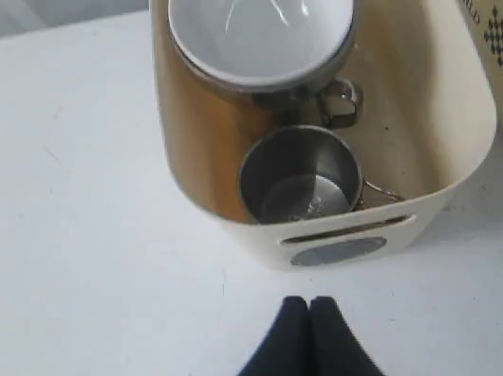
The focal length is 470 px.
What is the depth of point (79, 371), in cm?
35.8
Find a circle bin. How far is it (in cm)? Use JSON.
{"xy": [424, 132], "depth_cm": 36.3}
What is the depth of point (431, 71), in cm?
32.0
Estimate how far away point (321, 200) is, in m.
0.378
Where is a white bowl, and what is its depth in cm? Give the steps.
Position in the image: (248, 43)
Opposite edges: (176, 44), (341, 44)
Size in pixels = 341 - 176 = 165 px
Actual size: about 9.3 cm
Depth = focal length * actual size / size in pixels = 470 * 9.3 / 165 = 26.5 cm
